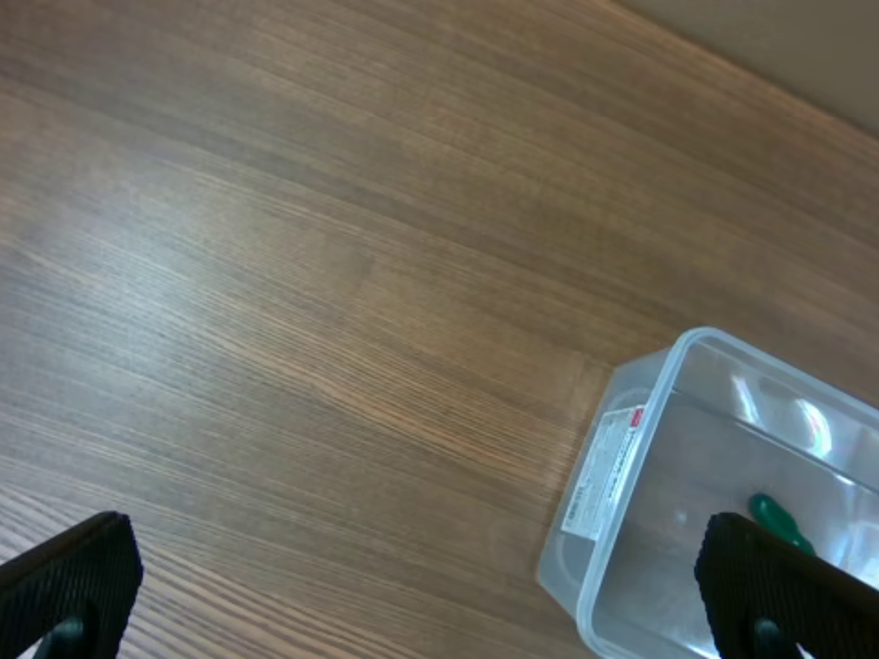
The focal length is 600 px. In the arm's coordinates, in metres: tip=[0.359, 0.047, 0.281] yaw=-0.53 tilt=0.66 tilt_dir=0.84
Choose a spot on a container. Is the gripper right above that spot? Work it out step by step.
Container: at (722, 429)
Where the gripper would land: (352, 466)
Error right in the image: about 0.265 m
Error up in the image: about 0.027 m
Image right, in the arm's axes = (cos(yaw), sin(yaw)) = (cos(-0.53), sin(-0.53)) = (0.863, -0.506)
Image up, in the arm's axes = (-sin(yaw), cos(yaw)) = (0.506, 0.863)
Move = error right * image right + error up * image up = 0.265 * (0.863, -0.506) + 0.027 * (0.506, 0.863) = (0.242, -0.111) m
Target = tip + move = (0.359, 0.047) + (0.242, -0.111) = (0.601, -0.064) m
Length of the move = sqrt(0.242^2 + (-0.111)^2) = 0.266 m
Lined up (within 0.02 m)? 0.266 >= 0.02, so no
